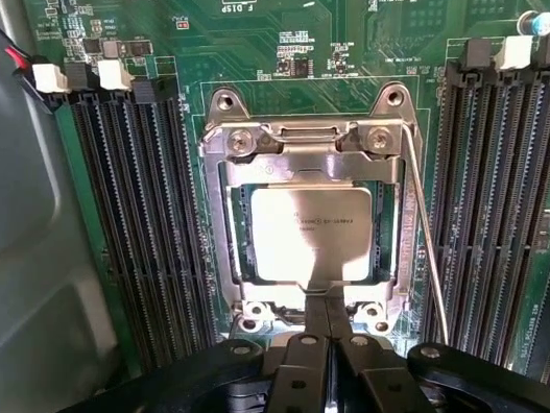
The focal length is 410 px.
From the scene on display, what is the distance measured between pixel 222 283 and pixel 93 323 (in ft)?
0.206

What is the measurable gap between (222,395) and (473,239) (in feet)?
0.338

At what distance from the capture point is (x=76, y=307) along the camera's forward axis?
17.1 centimetres

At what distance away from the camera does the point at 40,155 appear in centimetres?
14.7

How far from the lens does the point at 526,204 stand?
13.9 centimetres

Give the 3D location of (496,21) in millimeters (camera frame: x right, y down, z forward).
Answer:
(67, -56, 120)

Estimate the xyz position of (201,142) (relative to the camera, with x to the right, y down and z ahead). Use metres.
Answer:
(-0.025, -0.022, 0.144)

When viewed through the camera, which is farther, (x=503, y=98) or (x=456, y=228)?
(x=456, y=228)

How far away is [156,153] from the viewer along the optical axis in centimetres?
14.9

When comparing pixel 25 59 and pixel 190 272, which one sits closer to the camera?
pixel 25 59

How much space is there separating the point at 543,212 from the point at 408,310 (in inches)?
2.45

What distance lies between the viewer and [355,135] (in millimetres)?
136

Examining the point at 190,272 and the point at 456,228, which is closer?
the point at 456,228

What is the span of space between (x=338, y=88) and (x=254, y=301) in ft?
0.293

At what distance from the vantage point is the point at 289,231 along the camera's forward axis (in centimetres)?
14.9

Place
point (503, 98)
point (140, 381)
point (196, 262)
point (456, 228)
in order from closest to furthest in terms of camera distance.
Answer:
1. point (140, 381)
2. point (503, 98)
3. point (456, 228)
4. point (196, 262)

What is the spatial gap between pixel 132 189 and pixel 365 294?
0.319ft

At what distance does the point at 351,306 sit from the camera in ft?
0.537

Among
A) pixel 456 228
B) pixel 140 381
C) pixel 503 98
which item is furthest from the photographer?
pixel 456 228

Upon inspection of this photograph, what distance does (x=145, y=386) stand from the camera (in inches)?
3.57

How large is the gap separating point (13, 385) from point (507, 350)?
0.185 m

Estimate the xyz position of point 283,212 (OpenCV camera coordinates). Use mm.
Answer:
(3, 2, 147)

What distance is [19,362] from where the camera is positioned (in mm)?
140
